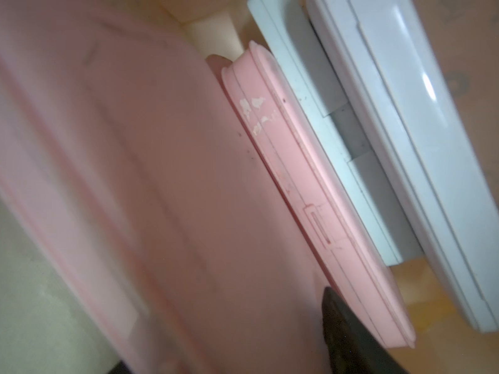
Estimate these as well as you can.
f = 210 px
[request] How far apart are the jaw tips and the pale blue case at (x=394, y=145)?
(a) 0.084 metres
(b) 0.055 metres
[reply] (a) 0.084 metres
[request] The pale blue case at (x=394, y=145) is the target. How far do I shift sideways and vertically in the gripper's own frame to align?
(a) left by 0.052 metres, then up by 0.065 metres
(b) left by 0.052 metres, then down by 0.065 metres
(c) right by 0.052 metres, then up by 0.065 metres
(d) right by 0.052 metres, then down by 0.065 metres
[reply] (c) right by 0.052 metres, then up by 0.065 metres
